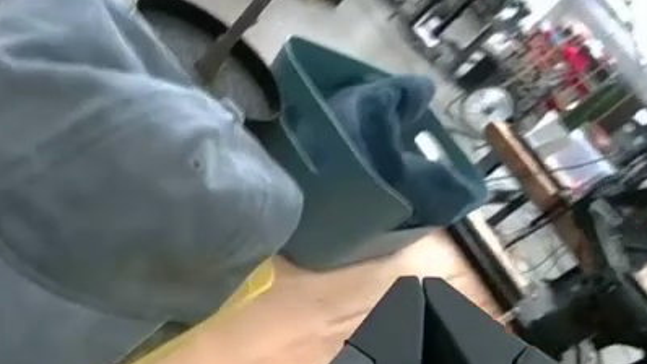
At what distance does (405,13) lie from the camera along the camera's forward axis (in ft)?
16.91

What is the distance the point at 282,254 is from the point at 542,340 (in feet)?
1.38

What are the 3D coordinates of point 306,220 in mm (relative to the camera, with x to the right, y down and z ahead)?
(-13, 31, 430)

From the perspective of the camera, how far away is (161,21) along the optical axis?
38.9 cm

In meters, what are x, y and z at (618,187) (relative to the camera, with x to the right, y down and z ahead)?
(0.495, 0.008, 0.835)

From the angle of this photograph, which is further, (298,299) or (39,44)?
(298,299)

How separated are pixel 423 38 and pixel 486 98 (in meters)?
0.90

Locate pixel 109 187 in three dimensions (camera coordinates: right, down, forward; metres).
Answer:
(-0.086, 0.003, 0.225)

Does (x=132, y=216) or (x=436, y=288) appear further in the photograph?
(x=132, y=216)

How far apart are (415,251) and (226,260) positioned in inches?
16.38

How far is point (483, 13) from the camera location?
502.9 cm

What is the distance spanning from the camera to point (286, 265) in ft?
1.48

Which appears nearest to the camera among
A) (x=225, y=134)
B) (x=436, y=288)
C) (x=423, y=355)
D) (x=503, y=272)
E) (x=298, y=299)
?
(x=423, y=355)

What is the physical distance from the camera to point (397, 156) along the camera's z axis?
477 millimetres

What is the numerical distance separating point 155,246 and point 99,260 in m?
0.02

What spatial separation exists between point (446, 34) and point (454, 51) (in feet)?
0.61

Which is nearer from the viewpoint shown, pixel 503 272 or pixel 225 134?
pixel 225 134

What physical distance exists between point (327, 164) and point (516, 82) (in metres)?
5.06

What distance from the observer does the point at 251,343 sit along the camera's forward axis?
367 mm

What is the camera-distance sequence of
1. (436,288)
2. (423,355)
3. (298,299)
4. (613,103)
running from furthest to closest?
(613,103)
(298,299)
(436,288)
(423,355)

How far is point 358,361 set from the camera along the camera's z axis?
0.221 ft

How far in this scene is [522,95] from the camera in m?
4.96

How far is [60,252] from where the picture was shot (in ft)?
0.73
